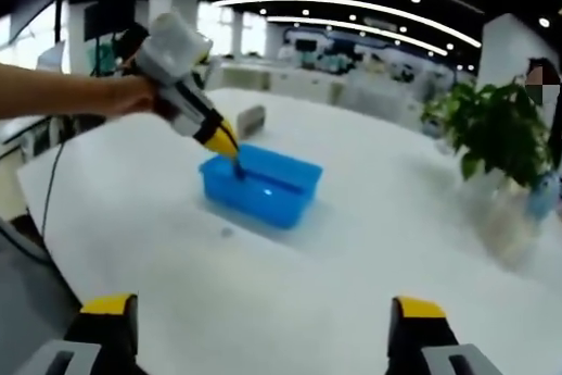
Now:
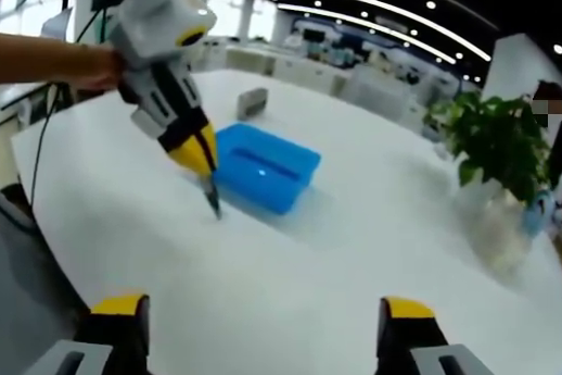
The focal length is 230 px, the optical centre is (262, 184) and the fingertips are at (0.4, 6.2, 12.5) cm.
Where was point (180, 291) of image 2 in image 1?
[190, 308]
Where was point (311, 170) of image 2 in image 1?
[314, 182]
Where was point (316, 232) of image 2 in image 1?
[321, 242]
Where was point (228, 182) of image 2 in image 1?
[232, 202]
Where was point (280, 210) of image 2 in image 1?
[286, 224]
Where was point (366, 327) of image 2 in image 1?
[376, 327]
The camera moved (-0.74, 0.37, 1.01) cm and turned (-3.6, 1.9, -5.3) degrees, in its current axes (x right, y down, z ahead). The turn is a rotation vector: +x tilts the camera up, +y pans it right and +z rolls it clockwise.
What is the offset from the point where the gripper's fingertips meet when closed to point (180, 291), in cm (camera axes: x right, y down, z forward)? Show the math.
Match in image 1: (190, 308)
Lens distortion: too large to triangulate
Depth by eye: about 19.9 cm
Right of the camera: about -8.1 cm
Down from the camera: about 10.6 cm
From the fingertips = (right, down, depth) - fingertips = (-8.1, 10.6, 19.9) - (0.4, 6.2, 12.5) = (-8.5, 4.4, 7.4) cm
Between the fingers? no
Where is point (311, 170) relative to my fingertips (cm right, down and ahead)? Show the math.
Match in image 1: (314, 182)
Lens distortion: small
Without the rotation = (314, 182) rotated by (3.6, -1.9, 5.3) degrees = (307, 172)
Shift in x = 307 - 311 = -4 px, too small to triangulate
Depth by eye: about 32.6 cm
Right of the camera: about 7.1 cm
Down from the camera: about -2.0 cm
From the fingertips = (right, down, depth) - fingertips = (7.1, -2.0, 32.6) - (0.4, 6.2, 12.5) = (6.7, -8.2, 20.1) cm
Between the fingers? no
